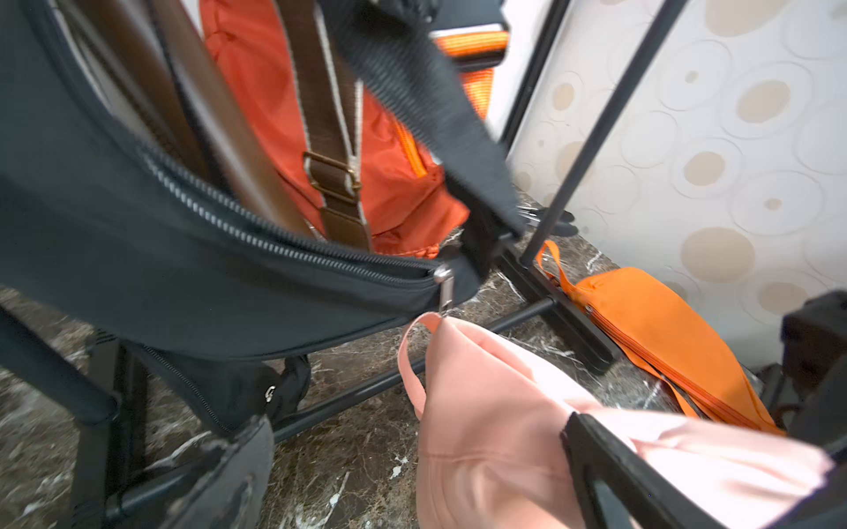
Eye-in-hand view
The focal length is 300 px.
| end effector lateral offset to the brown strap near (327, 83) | 0.045 m left |
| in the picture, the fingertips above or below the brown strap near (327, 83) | below |
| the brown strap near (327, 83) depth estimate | 0.144 m |
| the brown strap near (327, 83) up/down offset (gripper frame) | 0.096 m up |
